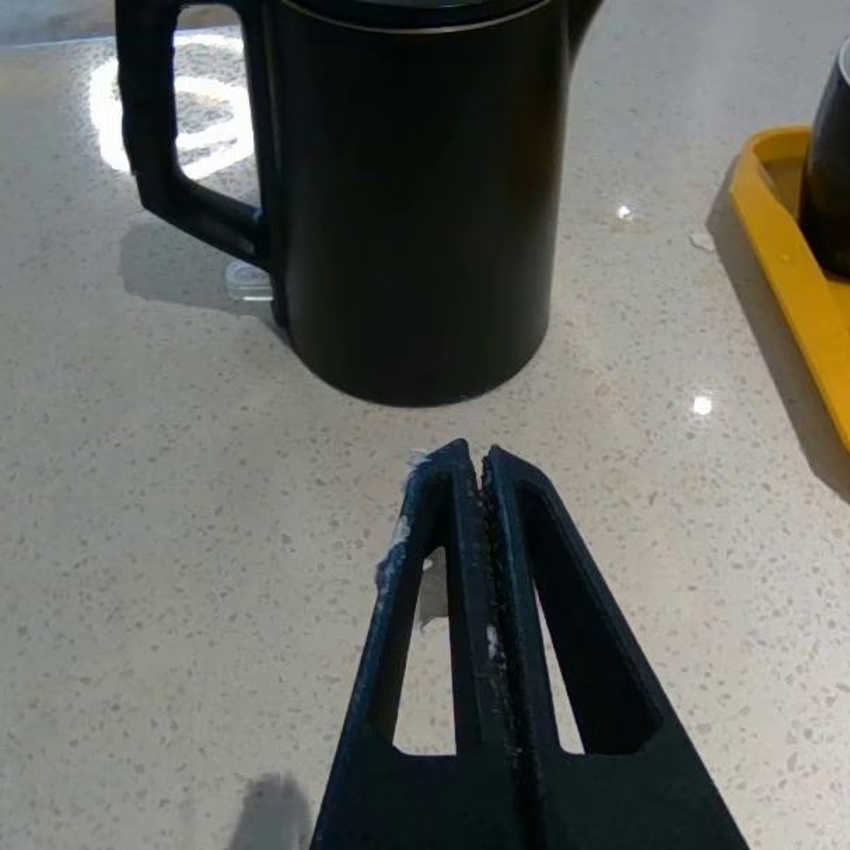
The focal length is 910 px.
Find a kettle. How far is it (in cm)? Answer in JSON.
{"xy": [408, 88], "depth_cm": 29.6}
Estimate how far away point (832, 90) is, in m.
0.411
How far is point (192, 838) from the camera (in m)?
0.320
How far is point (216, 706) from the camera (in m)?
0.345
